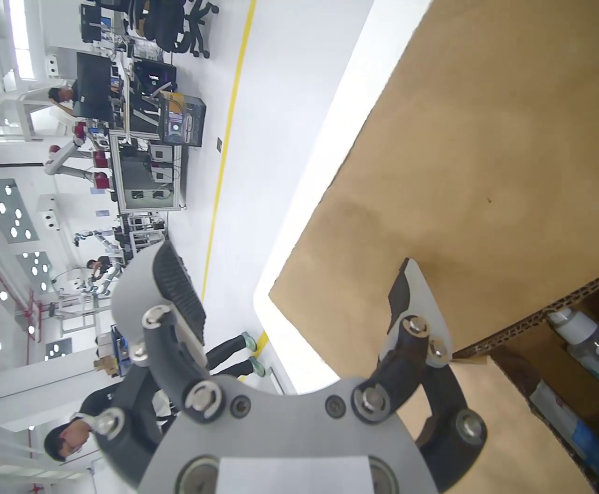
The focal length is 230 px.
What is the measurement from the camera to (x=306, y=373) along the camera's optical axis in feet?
1.751

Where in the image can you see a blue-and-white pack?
[557, 411]

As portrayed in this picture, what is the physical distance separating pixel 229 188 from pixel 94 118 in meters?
1.785

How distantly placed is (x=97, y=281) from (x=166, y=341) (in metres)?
5.911

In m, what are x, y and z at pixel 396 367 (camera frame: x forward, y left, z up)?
(0.070, -0.033, -0.038)

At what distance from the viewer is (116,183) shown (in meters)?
2.860

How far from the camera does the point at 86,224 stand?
4.871 meters

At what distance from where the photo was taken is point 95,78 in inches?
90.81

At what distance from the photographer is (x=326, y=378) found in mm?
477

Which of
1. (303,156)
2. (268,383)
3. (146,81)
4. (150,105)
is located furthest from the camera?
(146,81)

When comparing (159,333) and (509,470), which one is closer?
(159,333)

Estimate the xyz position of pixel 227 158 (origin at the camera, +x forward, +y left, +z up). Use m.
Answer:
(2.042, 0.581, 0.833)

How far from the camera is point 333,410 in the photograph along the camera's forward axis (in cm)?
6.0

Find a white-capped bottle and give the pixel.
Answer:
(573, 328)

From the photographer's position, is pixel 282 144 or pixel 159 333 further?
pixel 282 144

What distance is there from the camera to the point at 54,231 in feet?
15.073

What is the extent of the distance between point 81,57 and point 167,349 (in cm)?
377.8

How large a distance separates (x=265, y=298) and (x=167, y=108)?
252.2 cm

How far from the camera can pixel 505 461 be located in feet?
0.347
